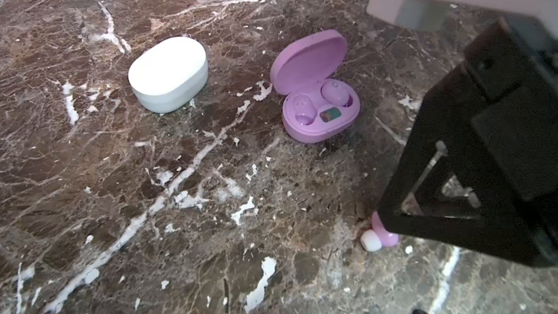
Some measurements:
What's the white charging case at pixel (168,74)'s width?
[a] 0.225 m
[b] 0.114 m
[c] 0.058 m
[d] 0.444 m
[c] 0.058 m

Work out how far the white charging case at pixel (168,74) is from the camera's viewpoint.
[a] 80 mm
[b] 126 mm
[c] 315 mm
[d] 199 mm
[d] 199 mm

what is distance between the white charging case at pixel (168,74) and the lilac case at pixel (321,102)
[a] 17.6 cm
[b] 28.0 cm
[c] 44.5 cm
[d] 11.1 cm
[d] 11.1 cm

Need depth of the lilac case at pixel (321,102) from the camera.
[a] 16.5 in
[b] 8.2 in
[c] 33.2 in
[b] 8.2 in

